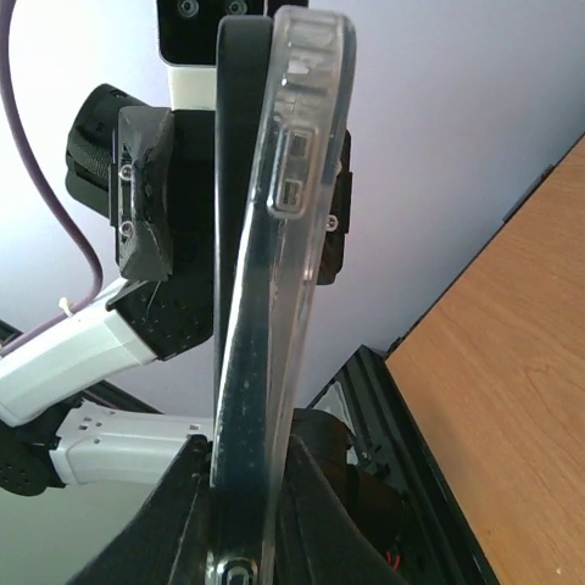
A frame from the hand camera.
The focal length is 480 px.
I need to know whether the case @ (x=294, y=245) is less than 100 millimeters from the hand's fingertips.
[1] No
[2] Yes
2
